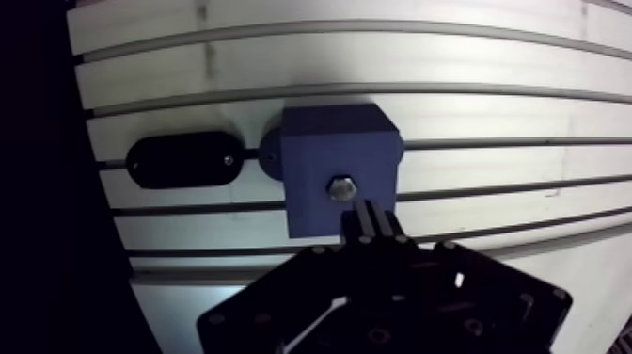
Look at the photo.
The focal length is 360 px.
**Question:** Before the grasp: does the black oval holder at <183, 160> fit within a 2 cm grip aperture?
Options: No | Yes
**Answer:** No

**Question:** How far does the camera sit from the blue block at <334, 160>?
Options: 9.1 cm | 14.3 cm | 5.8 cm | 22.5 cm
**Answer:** 22.5 cm

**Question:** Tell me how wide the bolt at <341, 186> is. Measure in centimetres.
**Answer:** 2.0 cm

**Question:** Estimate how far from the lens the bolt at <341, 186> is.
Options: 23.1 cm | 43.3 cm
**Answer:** 23.1 cm

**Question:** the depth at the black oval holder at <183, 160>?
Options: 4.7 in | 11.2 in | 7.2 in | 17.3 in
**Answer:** 11.2 in

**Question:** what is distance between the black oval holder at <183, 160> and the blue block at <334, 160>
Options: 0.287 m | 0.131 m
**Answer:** 0.131 m

